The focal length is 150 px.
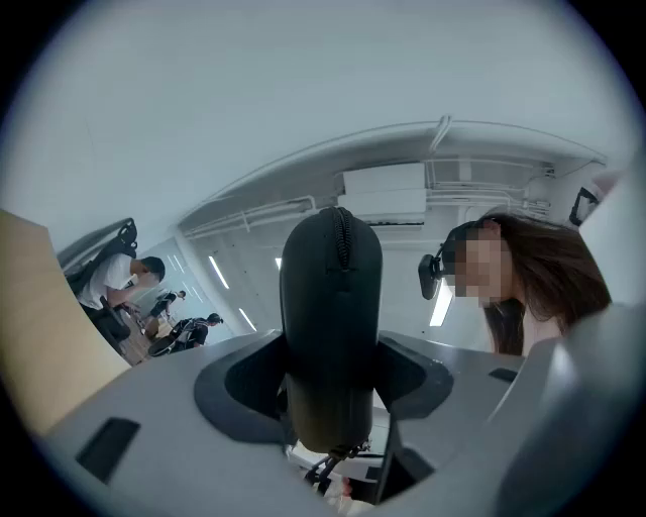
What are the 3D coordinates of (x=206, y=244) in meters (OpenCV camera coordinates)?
(-3.690, -0.374, 3.993)

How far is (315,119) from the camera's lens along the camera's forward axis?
522mm

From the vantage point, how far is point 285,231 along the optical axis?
298.2 cm

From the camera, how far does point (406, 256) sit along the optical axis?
7.355 feet

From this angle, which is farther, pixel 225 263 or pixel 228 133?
pixel 225 263

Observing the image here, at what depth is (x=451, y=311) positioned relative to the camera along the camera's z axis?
2.29m

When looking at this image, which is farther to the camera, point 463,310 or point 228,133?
point 463,310

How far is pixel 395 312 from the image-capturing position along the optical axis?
284.7 cm

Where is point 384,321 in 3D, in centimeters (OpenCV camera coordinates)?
(125.1, 140.8, 306.8)

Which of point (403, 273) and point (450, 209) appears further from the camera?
point (403, 273)

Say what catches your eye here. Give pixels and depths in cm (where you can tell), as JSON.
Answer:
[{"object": "zip teeth", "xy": [342, 229]}, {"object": "black computer mouse", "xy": [330, 333], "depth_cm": 9.8}]

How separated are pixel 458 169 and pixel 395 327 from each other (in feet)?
10.16

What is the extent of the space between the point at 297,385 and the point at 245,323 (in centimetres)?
645.3

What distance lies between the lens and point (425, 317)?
8.550 ft

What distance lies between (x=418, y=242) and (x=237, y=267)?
15.230 feet

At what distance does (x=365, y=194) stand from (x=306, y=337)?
1.74 meters

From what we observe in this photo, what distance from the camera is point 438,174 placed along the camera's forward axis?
140.6 cm

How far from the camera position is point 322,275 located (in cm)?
9.7
